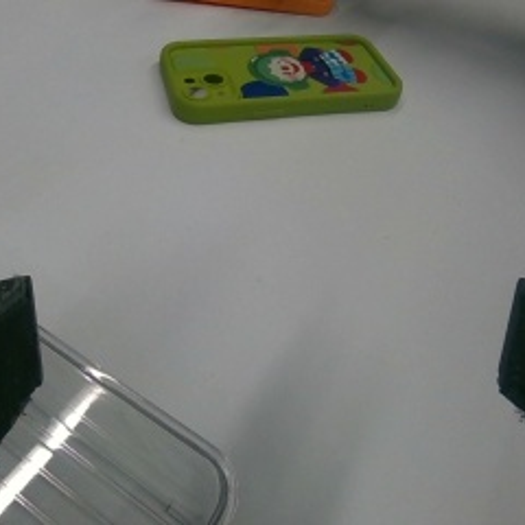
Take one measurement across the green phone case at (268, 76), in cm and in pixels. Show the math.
Physical size ~ 15.0 cm
Endpoints: (164, 84), (391, 67)
Apparent size = sqrt((391 - 164)**2 + (84 - 67)**2) = 228 px
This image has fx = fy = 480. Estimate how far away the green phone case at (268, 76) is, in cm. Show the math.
Depth = focal length * physical size / apparent size = 480 * 15.0 / 228 = 31.6 cm
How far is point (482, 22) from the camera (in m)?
0.396
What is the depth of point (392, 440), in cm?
17.3
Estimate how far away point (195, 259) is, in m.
0.217
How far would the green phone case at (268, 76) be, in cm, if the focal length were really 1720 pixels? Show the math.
Depth = focal length * physical size / apparent size = 1720 * 15.0 / 228 = 113.2 cm
